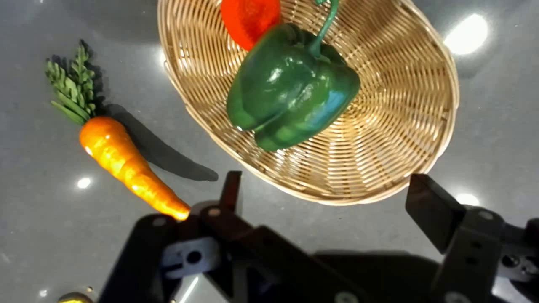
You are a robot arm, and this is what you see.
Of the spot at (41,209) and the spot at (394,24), the spot at (41,209) is lower.
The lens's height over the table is 28.4 cm.
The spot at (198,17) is 3.4 cm above the table.
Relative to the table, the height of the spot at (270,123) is 8.4 cm.
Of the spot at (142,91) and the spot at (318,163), the spot at (142,91) is lower.
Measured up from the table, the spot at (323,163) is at 3.0 cm.
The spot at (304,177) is 4.7 cm above the table.
